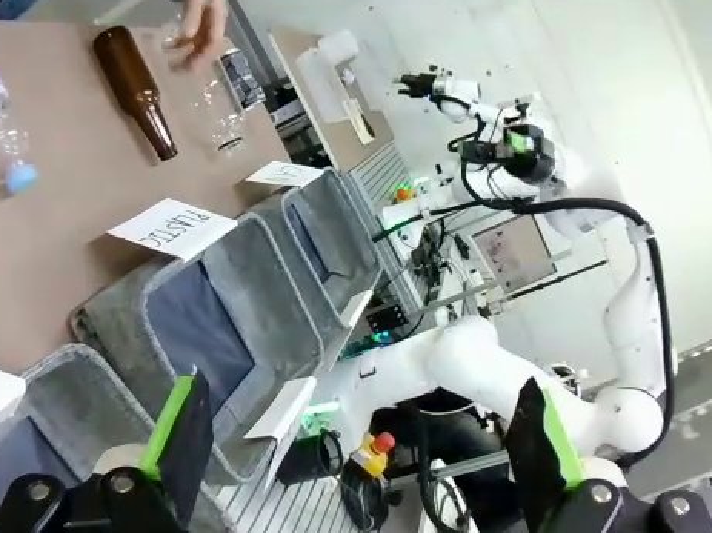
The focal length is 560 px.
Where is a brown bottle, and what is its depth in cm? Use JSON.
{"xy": [128, 74], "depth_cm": 67.0}
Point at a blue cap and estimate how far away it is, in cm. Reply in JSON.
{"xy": [22, 174], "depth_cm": 46.8}
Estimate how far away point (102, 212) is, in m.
0.599
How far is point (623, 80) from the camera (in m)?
3.086
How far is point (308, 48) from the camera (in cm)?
200.7
